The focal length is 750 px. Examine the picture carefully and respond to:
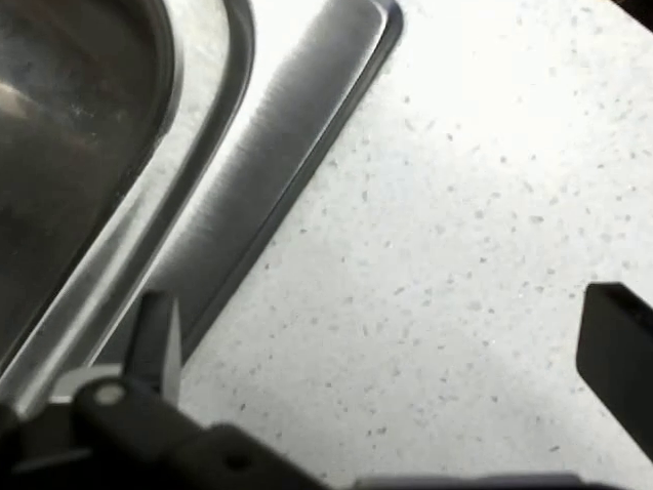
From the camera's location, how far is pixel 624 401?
151mm

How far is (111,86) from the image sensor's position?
1.150 ft

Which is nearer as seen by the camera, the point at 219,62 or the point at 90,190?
the point at 219,62

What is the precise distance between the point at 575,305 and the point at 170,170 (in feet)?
0.507

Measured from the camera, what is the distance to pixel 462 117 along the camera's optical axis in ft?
0.887

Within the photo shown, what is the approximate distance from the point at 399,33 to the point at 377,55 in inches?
0.42

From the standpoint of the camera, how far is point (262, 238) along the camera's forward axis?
263 millimetres

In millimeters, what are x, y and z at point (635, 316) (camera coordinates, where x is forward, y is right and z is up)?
(148, 57, -13)

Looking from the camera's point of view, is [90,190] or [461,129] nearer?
[461,129]

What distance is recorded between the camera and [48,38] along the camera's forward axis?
34.6 cm

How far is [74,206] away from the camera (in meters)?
0.359

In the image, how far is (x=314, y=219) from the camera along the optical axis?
26.7cm

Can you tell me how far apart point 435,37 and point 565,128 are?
57 millimetres

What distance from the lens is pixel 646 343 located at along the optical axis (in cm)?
14.3

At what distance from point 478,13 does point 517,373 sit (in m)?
0.130

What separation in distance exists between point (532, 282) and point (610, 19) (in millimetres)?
95

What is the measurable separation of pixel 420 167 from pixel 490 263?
0.044m

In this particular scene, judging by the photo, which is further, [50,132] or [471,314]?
[50,132]

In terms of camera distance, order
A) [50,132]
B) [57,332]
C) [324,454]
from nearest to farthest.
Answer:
[57,332] → [324,454] → [50,132]

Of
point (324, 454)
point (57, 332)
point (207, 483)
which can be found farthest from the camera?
point (324, 454)

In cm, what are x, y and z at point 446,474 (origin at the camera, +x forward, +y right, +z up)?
(28.7, 4.4, -8.5)

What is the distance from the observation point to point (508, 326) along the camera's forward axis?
0.932 feet

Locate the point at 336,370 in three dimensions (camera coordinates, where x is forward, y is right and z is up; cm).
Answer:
(27.5, 0.3, -4.6)
